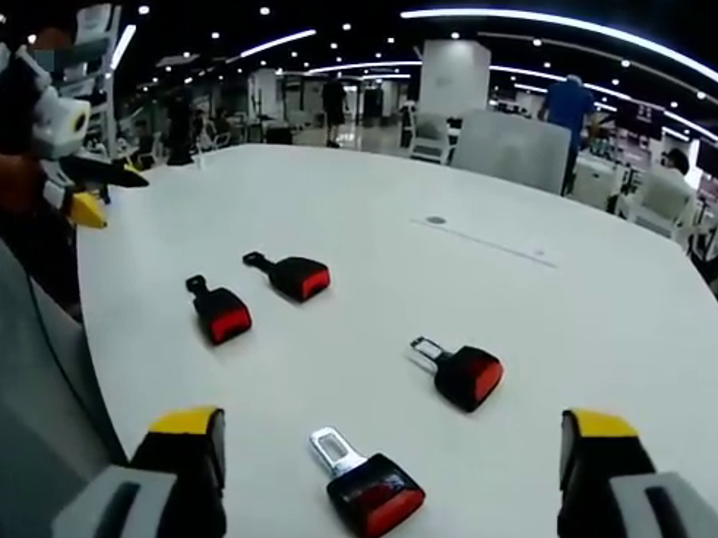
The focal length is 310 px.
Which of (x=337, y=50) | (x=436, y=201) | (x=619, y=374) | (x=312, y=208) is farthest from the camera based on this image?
(x=337, y=50)

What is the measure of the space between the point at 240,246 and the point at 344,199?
297 millimetres

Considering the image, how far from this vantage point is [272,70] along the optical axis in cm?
565.9

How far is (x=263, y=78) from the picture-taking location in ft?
18.499

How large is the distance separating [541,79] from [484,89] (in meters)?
1.522

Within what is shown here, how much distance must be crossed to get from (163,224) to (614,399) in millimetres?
835

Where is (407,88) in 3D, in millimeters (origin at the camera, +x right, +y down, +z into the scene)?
(908, -3652, 5421)

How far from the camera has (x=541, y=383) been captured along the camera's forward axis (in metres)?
0.243

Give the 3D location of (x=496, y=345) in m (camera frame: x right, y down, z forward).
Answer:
(0.143, 0.080, 0.293)

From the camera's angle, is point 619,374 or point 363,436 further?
point 619,374

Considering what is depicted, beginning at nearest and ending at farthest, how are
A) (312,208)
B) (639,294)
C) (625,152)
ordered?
(639,294) < (312,208) < (625,152)

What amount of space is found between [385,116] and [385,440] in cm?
641.7

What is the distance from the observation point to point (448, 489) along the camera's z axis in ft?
0.548

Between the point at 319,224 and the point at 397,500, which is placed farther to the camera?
the point at 319,224

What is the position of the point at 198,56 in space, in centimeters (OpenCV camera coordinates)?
(-345.7, -446.0, 468.7)

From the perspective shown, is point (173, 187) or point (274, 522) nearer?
point (274, 522)

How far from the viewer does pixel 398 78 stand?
541.4cm

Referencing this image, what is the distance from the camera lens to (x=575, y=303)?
35.3 cm

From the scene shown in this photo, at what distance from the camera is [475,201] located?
0.741m

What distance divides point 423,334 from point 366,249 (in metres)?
0.205

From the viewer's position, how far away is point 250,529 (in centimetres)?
13.8

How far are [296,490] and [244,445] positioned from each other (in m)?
0.055

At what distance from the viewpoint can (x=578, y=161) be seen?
227.3cm
